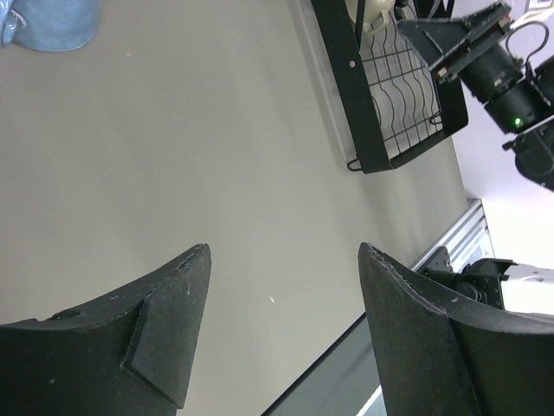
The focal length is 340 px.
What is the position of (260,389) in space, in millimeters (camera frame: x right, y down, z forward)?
(-26, 220, 410)

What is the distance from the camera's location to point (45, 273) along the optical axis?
28.2 centimetres

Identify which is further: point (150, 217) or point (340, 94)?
point (340, 94)

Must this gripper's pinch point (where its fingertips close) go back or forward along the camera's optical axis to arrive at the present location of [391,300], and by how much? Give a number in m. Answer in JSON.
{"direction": "back", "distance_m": 0.045}

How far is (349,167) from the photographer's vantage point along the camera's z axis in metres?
0.520

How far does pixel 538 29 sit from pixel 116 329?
812 millimetres

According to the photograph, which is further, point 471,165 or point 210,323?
point 471,165

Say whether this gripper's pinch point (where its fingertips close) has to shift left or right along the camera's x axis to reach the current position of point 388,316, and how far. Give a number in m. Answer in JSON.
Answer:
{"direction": "right", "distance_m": 0.033}

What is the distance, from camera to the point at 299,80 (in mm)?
463

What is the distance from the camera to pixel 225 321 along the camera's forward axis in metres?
0.384

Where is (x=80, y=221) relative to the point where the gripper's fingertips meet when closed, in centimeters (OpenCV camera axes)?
(-18.0, -0.8, 15.0)

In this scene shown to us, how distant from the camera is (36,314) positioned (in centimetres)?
27.8

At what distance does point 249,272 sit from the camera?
406 millimetres

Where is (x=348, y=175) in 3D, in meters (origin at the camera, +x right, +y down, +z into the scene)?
(0.103, -0.051, 0.520)

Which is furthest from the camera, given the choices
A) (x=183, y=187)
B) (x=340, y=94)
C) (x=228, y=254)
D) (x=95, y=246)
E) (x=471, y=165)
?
(x=471, y=165)

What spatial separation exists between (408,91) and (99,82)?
51.7cm

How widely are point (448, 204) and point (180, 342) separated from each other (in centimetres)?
71.9

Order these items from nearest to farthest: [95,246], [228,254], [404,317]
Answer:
1. [404,317]
2. [95,246]
3. [228,254]

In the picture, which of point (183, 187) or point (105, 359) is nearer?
point (105, 359)

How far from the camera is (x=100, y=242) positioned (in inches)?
12.16

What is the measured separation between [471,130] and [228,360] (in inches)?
27.64

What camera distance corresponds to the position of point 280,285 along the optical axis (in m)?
0.433

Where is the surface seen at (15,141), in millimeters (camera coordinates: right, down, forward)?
(-217, -55, 273)

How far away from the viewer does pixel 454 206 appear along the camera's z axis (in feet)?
2.380

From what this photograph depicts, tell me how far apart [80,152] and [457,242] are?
2.333 ft

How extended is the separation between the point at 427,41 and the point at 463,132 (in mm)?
405

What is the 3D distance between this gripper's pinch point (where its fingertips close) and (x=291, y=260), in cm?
30.1
